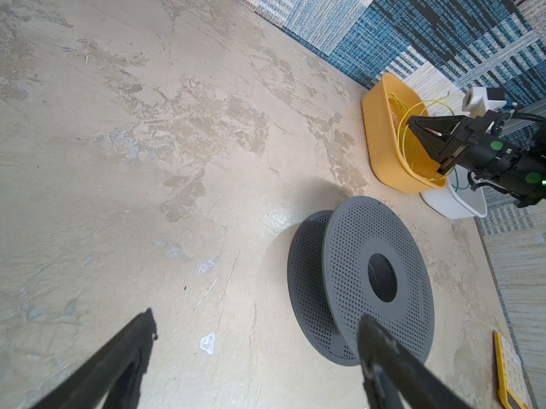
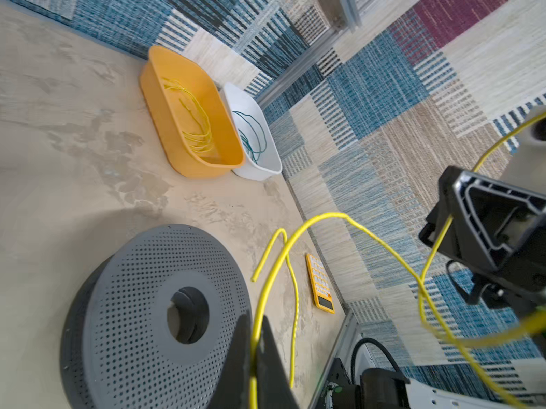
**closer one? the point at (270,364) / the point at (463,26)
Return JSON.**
{"result": "point at (270,364)"}

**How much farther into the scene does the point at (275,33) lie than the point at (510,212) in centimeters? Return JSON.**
{"result_cm": 41.9}

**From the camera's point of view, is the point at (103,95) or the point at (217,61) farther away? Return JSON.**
{"result": "point at (217,61)"}

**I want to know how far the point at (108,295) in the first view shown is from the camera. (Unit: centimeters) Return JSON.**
{"result_cm": 19.5}

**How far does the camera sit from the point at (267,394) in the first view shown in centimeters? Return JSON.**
{"result_cm": 24.6}

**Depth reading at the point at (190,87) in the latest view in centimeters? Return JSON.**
{"result_cm": 51.0}

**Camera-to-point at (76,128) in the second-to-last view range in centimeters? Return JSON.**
{"result_cm": 21.7}

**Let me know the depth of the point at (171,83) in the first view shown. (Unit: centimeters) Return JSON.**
{"result_cm": 29.2}

